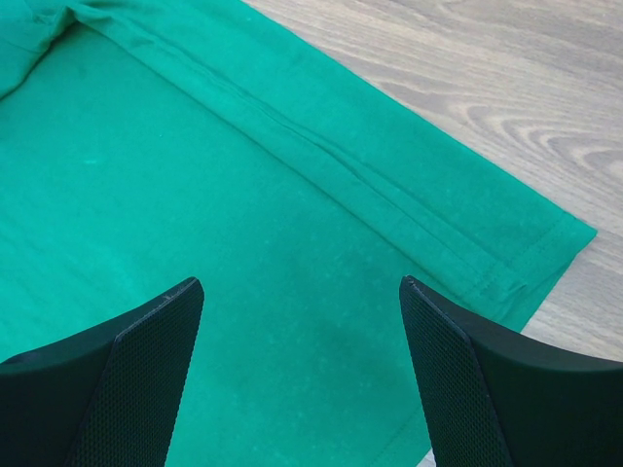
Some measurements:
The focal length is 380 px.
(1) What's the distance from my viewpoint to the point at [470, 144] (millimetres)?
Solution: The point at [470, 144] has a depth from the camera of 237 mm.
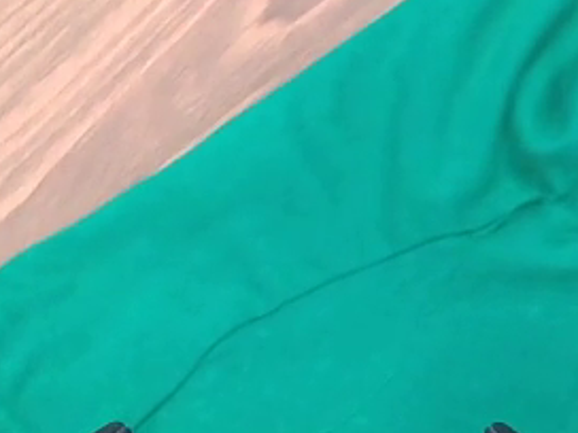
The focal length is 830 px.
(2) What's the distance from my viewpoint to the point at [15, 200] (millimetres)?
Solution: The point at [15, 200] has a depth from the camera of 345 mm.
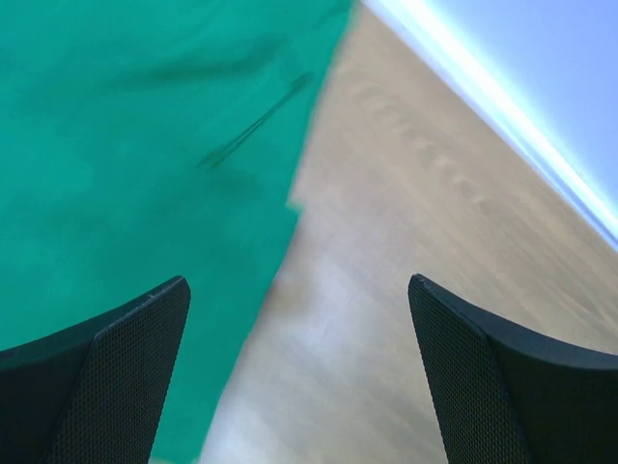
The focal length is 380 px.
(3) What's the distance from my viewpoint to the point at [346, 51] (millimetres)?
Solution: The point at [346, 51] has a depth from the camera of 296 mm.
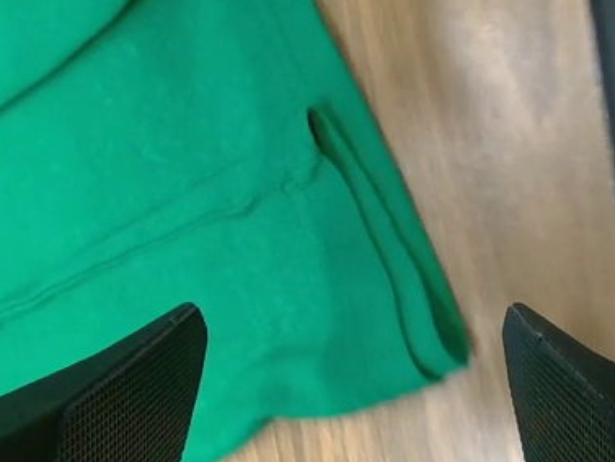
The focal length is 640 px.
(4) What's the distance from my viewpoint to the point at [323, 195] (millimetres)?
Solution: The point at [323, 195] has a depth from the camera of 202 mm.
